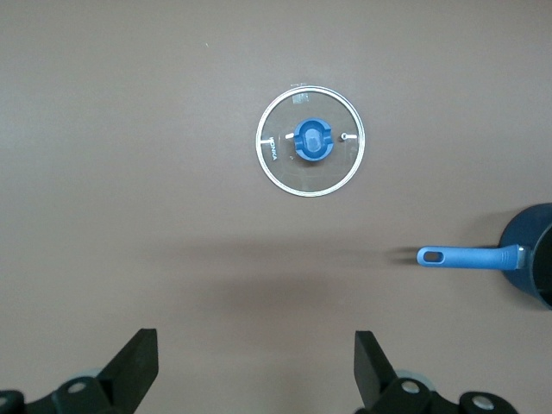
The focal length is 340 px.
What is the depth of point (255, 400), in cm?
58.9
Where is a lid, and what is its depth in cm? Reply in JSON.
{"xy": [309, 144], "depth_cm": 48.0}
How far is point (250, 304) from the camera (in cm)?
56.5
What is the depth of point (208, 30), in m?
0.507
